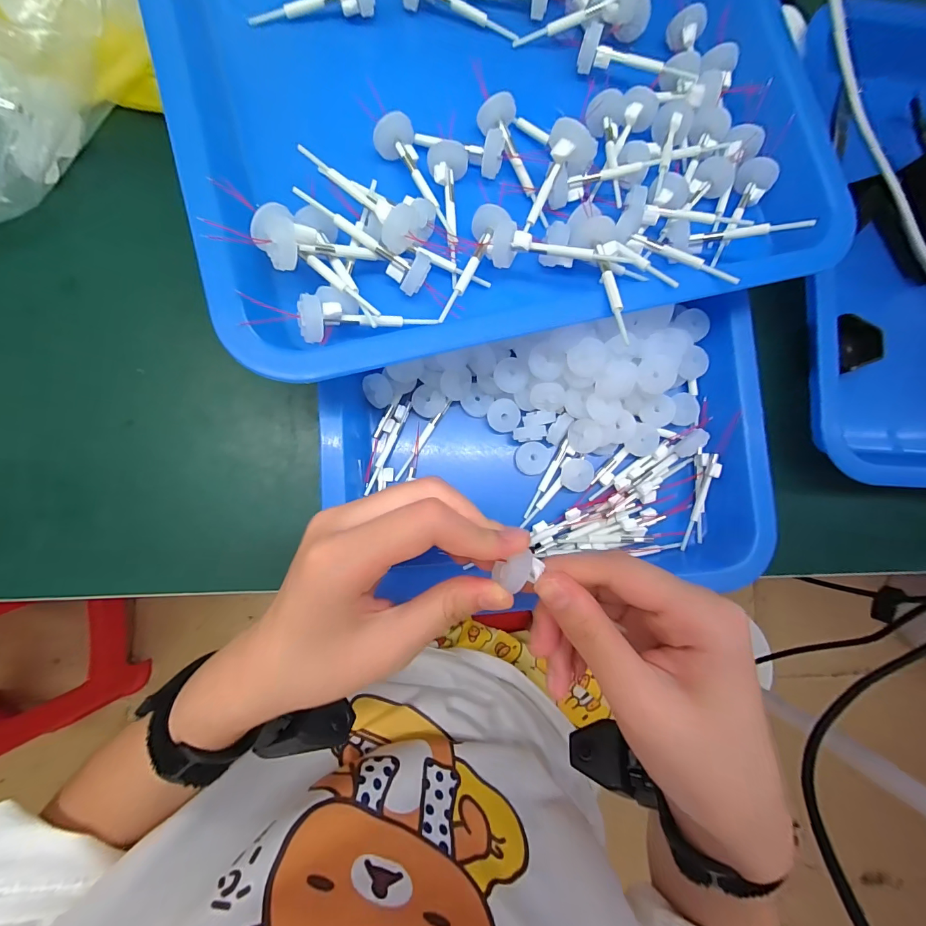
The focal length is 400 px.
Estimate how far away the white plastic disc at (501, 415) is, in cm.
25.0
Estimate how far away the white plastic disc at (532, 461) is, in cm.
25.5
